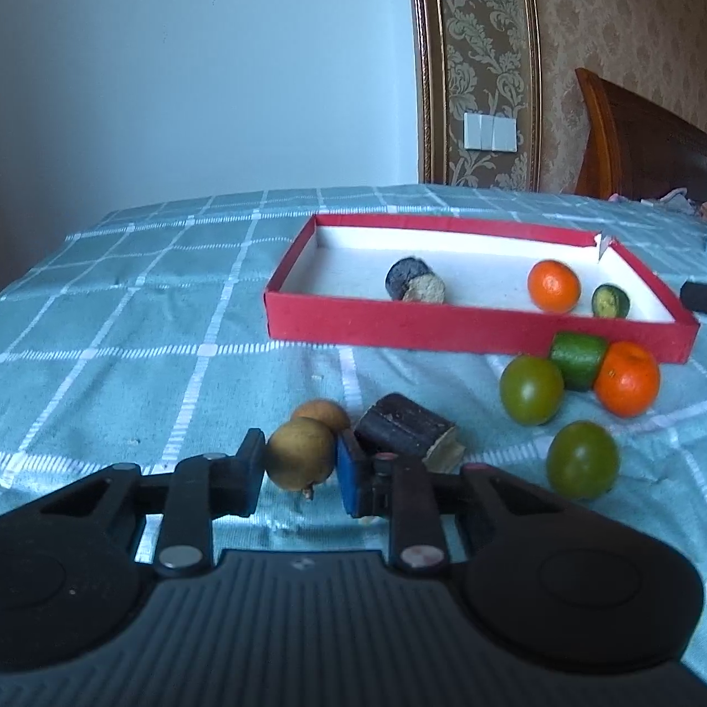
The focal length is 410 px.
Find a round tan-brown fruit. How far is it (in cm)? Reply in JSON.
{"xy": [300, 460], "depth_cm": 14.0}
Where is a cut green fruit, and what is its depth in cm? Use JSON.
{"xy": [577, 355], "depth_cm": 19.3}
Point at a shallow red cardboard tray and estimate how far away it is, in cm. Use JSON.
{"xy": [324, 252], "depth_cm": 39.7}
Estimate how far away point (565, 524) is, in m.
0.060
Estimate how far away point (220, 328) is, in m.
0.290
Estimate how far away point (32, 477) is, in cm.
16.9
